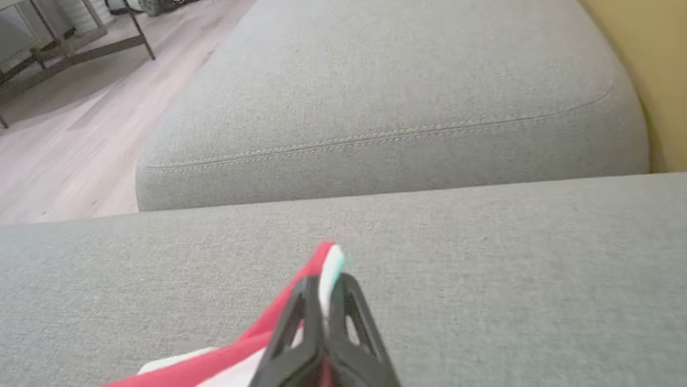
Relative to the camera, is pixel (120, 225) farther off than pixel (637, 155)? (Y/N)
N
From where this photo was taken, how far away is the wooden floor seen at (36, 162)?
153.5 cm
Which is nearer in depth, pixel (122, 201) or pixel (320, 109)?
Pixel (320, 109)
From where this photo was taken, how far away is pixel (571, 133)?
42.1 cm
